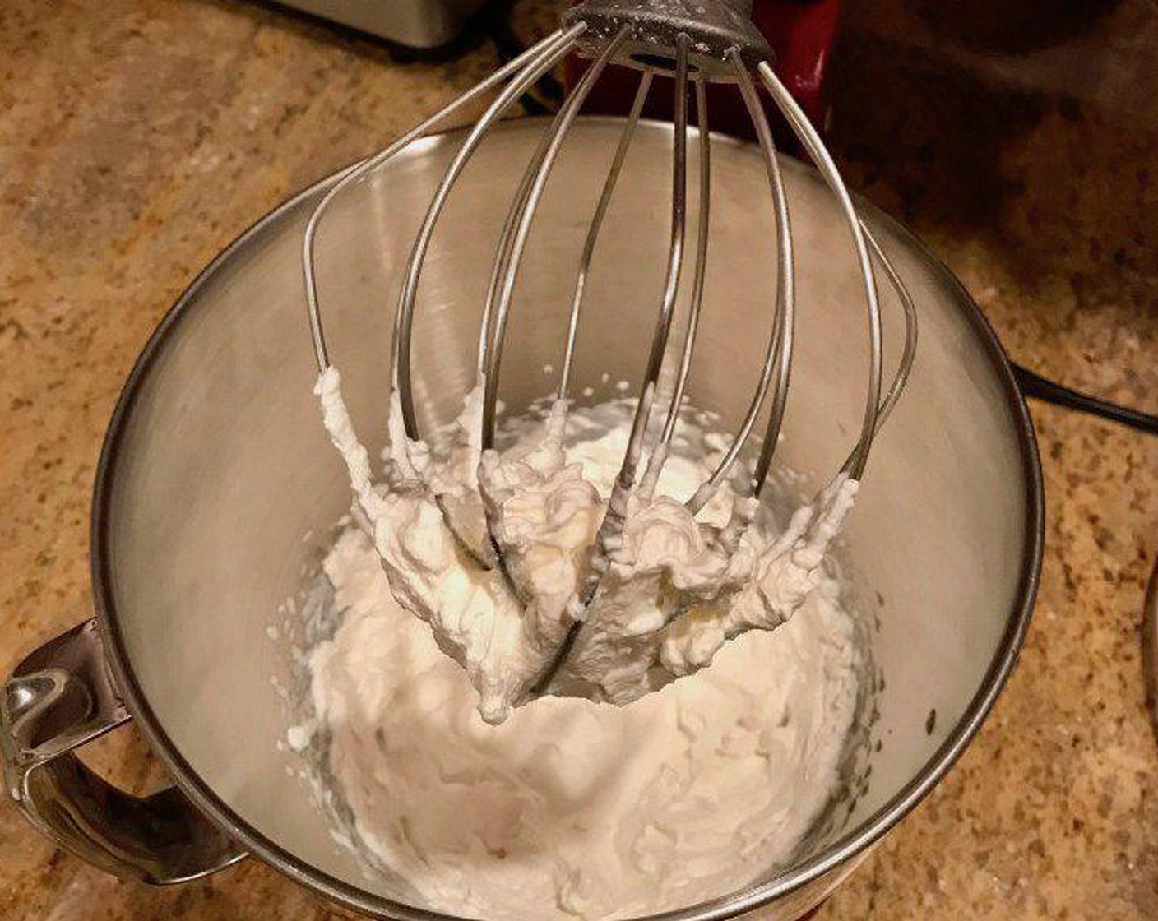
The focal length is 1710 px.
* **the whisk wire at (525, 233) camera range:** 13.1 inches
